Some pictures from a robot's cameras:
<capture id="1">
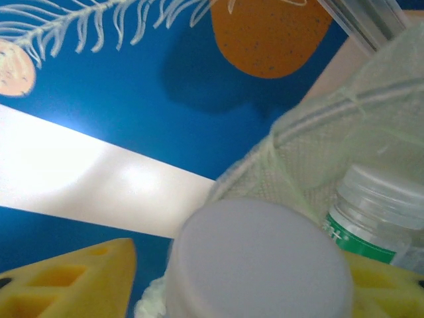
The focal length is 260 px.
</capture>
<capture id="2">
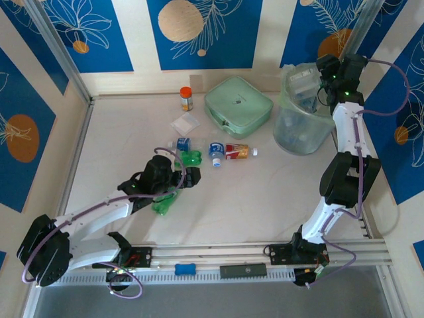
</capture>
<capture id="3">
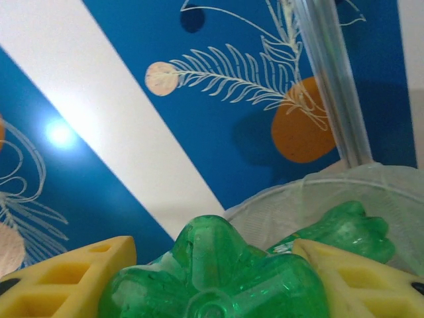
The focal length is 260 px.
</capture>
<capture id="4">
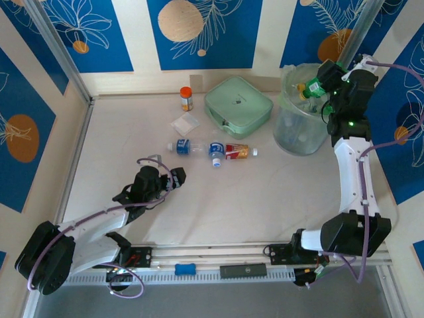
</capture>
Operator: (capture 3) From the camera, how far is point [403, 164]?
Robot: It's about 40.1 centimetres away.
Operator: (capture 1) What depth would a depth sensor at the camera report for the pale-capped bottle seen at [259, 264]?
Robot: About 5.6 centimetres.
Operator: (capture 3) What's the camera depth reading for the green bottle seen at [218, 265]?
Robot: Around 6.7 centimetres.
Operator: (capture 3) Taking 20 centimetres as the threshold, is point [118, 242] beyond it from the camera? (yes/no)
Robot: no
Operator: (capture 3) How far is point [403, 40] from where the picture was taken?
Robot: Maybe 28.7 centimetres.
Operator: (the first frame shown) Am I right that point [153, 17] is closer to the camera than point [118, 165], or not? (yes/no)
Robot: yes
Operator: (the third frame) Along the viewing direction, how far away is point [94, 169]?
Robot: Looks like 43.7 centimetres.
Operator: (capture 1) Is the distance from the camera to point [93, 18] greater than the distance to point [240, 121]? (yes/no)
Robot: no
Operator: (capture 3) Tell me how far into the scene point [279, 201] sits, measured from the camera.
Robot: Looks like 30.9 centimetres.
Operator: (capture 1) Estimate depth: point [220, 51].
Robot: Approximately 28.0 centimetres.
